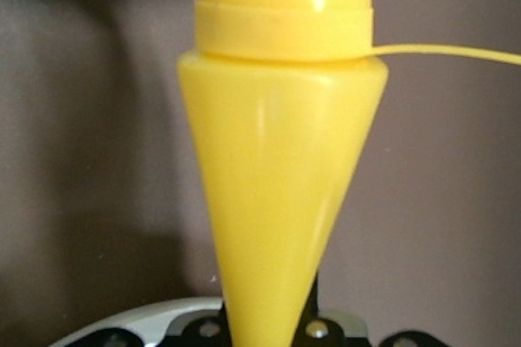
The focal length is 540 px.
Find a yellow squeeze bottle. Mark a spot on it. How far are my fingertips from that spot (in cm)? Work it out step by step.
Where the fingertips would meet: pixel (279, 290), depth ≈ 16.4 cm
Yellow squeeze bottle: pixel (281, 79), depth ≈ 9.5 cm
Forward = object depth - fingertip depth = 9.5 - 16.4 = -6.9 cm
Right of the fingertips ≈ 0.5 cm
Down from the fingertips ≈ -6.3 cm
Distance = sqrt(forward^2 + right^2 + down^2) = sqrt((-6.9)^2 + 0.5^2 + (-6.3)^2) = 9.4 cm
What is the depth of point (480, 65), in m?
0.34
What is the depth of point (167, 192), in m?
0.21
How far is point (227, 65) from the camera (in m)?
0.10
